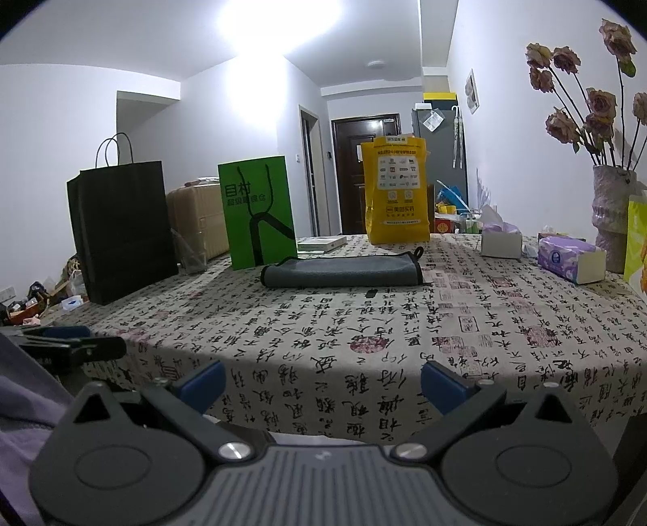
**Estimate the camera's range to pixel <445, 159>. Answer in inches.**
112.7 in

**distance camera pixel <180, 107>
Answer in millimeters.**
2960 mm

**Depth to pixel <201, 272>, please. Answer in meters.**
0.743 m

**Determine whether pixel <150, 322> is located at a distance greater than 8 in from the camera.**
Yes

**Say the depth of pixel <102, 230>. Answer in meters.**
0.540 m

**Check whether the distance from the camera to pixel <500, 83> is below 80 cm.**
No

